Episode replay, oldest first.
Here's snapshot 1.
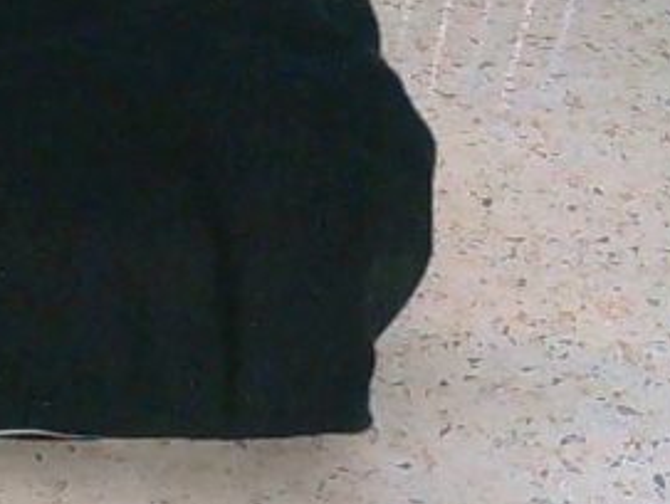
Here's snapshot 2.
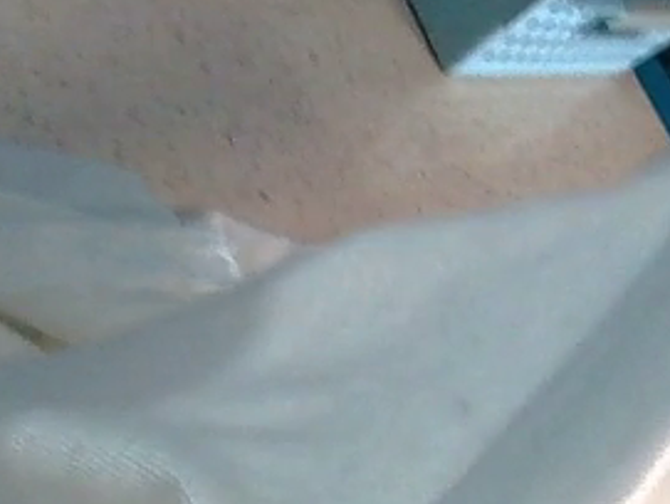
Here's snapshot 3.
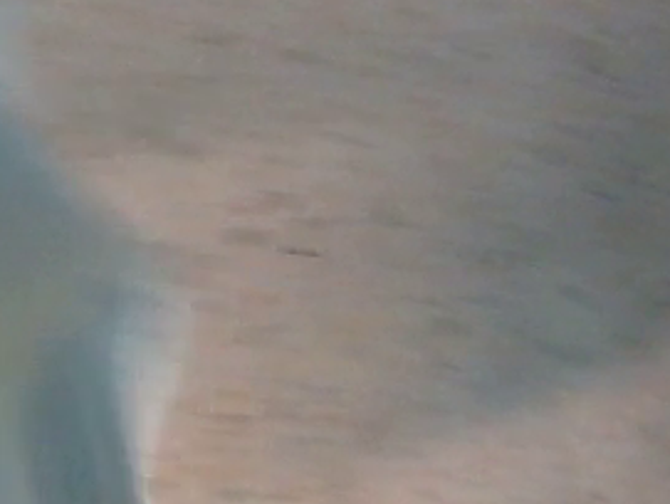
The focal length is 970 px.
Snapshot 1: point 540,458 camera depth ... 20.9 cm.
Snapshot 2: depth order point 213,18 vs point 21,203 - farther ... Point 213,18.
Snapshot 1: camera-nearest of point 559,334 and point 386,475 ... Point 386,475.
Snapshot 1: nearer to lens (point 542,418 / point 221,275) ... Point 221,275.
